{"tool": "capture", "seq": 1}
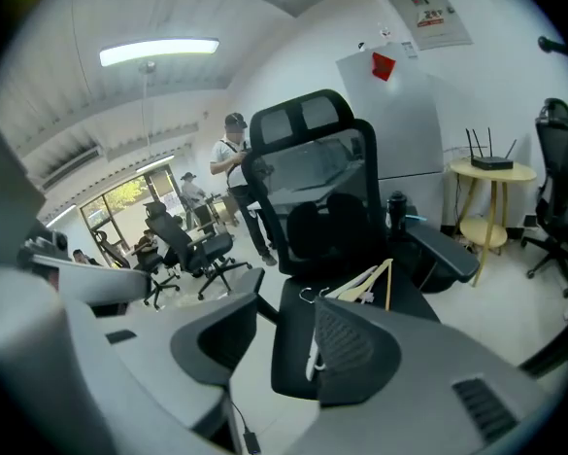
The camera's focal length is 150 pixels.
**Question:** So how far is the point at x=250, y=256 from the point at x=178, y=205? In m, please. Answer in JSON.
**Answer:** {"answer_m": 4.00}

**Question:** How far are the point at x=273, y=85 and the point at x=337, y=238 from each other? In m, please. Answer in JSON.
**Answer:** {"answer_m": 2.14}

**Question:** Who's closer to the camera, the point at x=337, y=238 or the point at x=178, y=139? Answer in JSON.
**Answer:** {"answer": "point at x=337, y=238"}

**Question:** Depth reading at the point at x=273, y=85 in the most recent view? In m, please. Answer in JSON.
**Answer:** {"answer_m": 1.45}

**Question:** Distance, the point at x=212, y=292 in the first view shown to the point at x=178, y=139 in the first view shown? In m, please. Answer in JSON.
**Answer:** {"answer_m": 4.03}

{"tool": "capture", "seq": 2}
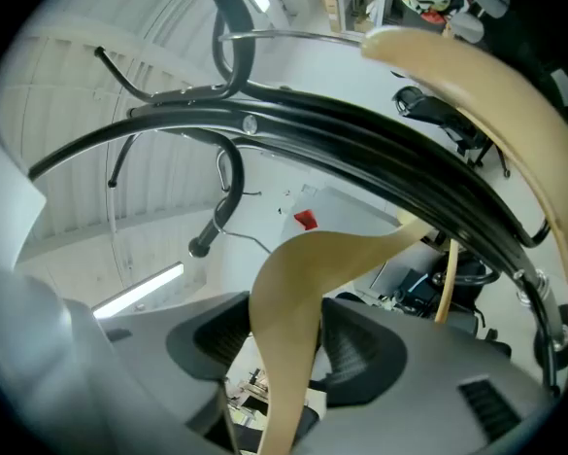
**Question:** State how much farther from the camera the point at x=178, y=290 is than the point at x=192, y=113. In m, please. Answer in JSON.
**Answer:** {"answer_m": 2.13}

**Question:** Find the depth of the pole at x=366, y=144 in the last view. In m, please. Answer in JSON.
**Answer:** {"answer_m": 0.07}

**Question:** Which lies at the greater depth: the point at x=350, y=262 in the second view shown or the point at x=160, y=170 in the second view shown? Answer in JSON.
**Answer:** {"answer": "point at x=160, y=170 in the second view shown"}

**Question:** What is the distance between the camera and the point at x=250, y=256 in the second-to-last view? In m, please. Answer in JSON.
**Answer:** {"answer_m": 1.93}

